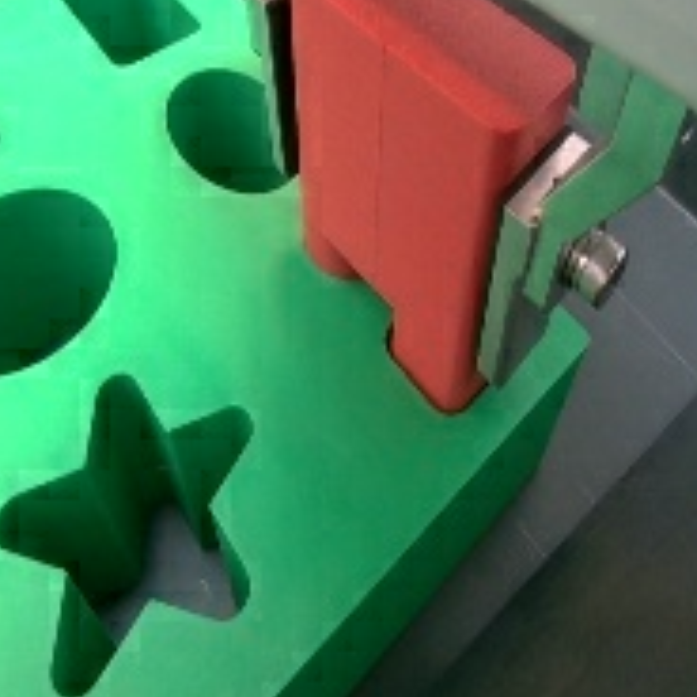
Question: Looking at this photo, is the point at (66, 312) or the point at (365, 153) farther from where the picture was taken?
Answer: the point at (66, 312)

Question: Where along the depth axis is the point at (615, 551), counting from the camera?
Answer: roughly 15.7 cm

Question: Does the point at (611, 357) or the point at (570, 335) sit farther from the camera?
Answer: the point at (611, 357)

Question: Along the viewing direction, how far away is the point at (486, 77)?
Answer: roughly 10.5 cm

